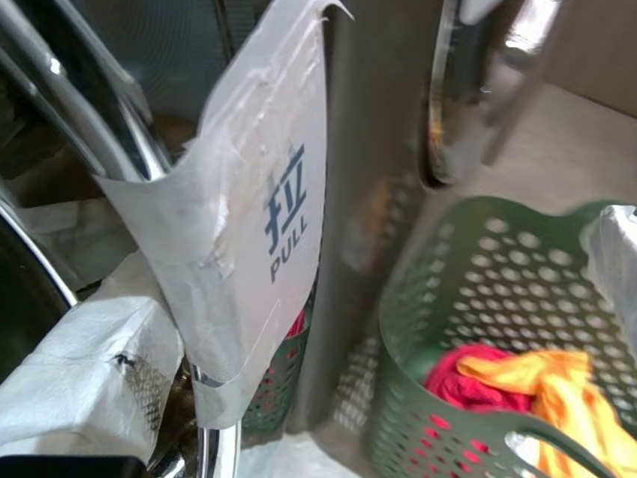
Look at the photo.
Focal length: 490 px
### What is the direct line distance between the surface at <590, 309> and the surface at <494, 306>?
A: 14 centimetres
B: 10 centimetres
B: 10 centimetres

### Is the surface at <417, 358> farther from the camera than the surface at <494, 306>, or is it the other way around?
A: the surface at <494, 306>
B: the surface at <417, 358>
B: the surface at <417, 358>

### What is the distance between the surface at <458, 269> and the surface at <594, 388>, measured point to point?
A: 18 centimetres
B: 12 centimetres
A: 18 centimetres

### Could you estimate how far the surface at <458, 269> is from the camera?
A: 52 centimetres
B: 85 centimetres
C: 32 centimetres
A: 52 centimetres

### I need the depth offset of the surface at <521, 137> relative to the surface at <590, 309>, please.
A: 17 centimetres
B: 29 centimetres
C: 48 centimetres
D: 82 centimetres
D: 82 centimetres

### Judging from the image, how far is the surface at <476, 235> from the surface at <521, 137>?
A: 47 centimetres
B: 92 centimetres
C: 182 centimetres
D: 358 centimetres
B: 92 centimetres

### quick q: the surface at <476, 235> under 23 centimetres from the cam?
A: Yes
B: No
B: No

